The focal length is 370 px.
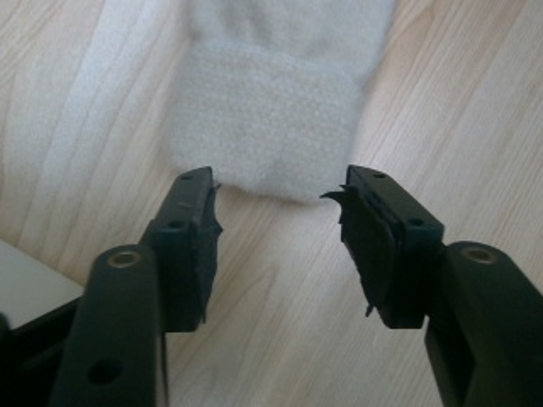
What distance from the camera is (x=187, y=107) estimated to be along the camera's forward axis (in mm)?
157

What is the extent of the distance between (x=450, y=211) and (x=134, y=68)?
156 mm

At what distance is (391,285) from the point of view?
0.082m

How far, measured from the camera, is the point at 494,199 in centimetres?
18.0

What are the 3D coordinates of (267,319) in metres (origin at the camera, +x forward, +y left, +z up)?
(0.159, 0.002, -0.050)

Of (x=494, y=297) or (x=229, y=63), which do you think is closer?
(x=494, y=297)

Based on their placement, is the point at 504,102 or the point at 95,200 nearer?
the point at 95,200

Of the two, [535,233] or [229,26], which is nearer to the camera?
[229,26]

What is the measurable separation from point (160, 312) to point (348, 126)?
123mm

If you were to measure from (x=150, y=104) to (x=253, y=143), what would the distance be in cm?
4.7

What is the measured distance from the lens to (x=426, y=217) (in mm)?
82

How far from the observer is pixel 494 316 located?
5.9cm

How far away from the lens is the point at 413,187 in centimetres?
17.3

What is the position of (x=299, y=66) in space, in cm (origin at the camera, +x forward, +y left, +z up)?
(16.4, -1.2, 6.0)

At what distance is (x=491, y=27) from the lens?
183 millimetres

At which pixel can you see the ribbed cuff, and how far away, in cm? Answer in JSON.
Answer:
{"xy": [265, 119], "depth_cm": 15.6}

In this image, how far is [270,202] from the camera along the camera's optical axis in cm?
16.2

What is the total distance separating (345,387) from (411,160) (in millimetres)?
107
